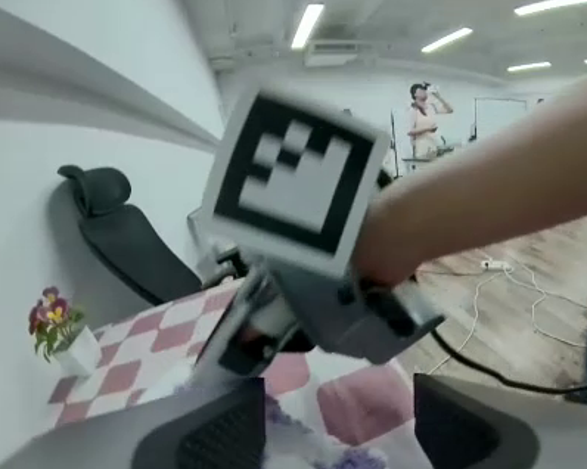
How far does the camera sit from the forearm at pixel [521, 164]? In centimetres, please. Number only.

8.5

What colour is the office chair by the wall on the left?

Black

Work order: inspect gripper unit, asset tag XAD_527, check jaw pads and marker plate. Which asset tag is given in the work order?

XAD_527

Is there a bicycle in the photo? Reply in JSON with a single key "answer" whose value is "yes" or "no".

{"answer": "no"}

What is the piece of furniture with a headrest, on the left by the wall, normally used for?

Sitting on

